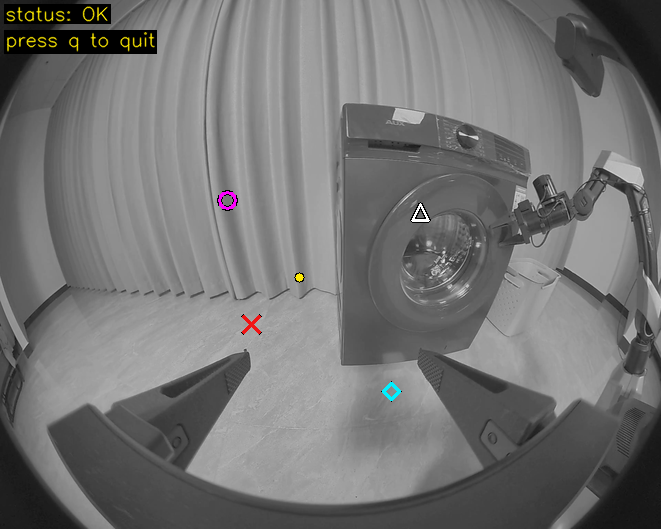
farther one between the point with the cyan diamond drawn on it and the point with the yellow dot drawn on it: point with the yellow dot drawn on it
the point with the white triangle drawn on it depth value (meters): 0.393
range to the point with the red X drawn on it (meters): 0.872
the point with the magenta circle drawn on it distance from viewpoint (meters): 0.827
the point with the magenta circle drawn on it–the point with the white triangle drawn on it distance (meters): 0.896
